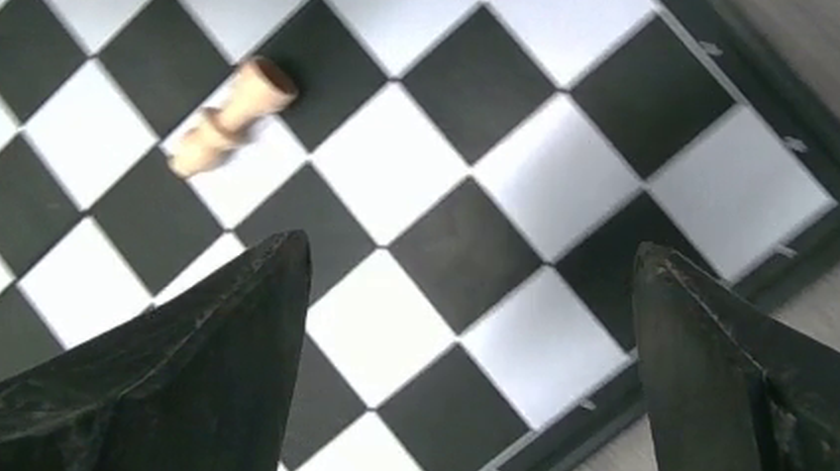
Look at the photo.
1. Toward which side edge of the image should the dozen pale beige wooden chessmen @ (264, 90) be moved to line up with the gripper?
right
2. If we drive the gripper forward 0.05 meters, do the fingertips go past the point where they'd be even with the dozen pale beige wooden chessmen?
no
